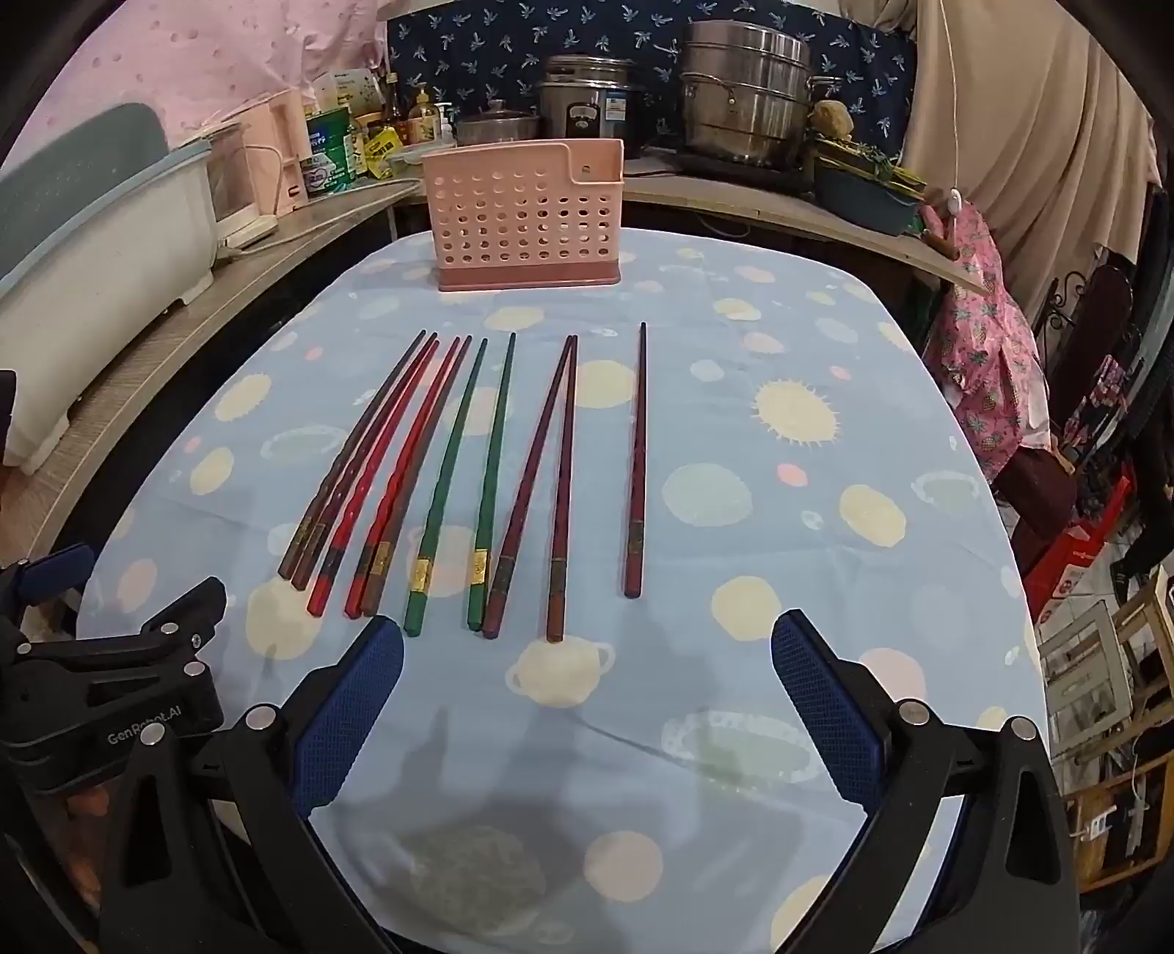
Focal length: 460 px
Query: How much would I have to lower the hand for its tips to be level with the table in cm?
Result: ~6.7cm.
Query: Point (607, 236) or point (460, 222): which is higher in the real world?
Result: Point (460, 222).
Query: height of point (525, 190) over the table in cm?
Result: ~10.0cm.
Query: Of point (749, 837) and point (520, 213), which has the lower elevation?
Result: Point (749, 837).
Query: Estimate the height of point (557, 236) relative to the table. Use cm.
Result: ~5.1cm.
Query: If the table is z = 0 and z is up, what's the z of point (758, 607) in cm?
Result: ~0.0cm.
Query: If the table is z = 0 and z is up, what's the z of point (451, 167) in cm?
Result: ~13.1cm.
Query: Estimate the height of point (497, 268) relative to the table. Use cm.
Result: ~2.1cm.
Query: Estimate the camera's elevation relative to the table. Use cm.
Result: ~19.0cm.
